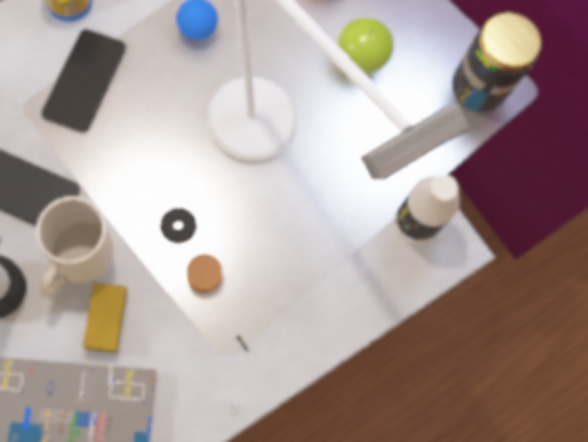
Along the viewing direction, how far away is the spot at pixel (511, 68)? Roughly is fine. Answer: 108 cm.
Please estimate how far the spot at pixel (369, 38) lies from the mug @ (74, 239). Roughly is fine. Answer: 45 cm.
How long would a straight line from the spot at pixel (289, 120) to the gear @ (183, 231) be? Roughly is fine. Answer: 20 cm.
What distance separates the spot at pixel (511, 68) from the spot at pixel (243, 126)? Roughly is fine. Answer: 34 cm.
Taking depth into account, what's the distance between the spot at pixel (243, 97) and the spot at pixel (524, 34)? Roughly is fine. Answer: 36 cm.
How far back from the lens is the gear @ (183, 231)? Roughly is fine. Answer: 112 cm.
